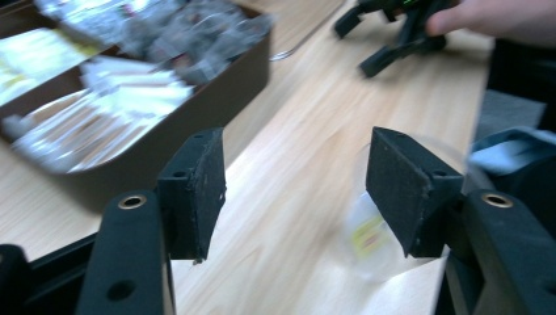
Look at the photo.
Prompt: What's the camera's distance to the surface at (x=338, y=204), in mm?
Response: The depth is 242 mm.

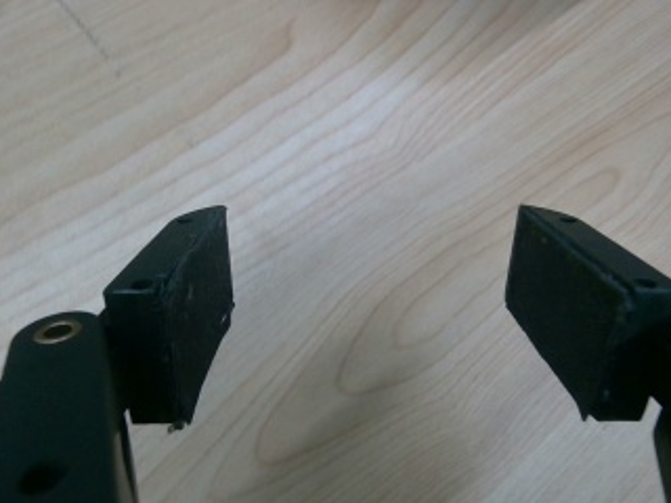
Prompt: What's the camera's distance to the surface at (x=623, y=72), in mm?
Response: The depth is 183 mm.

